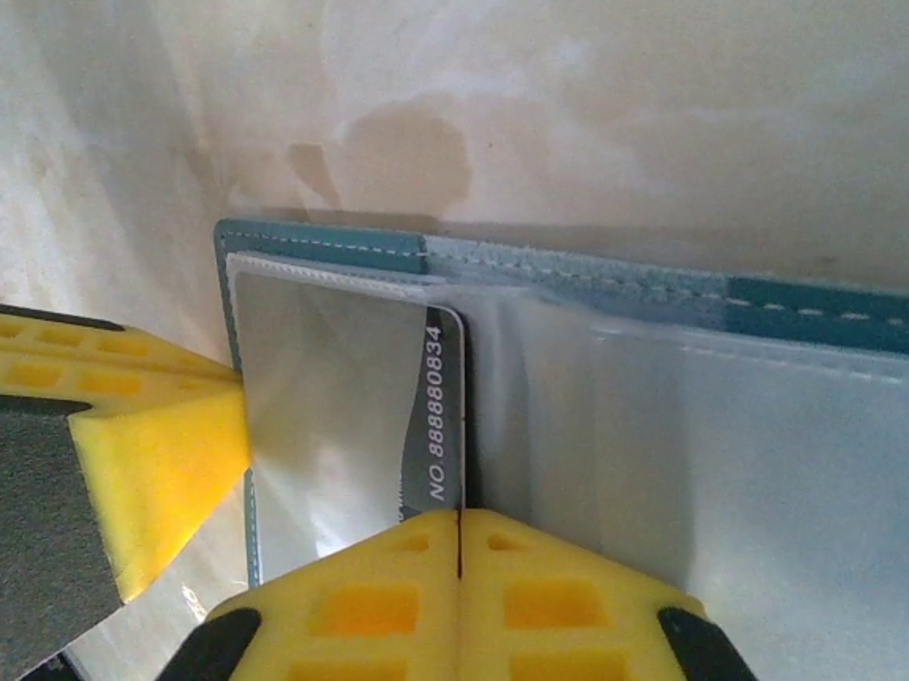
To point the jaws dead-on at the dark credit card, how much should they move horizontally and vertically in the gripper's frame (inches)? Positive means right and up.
[-0.1, +0.7]
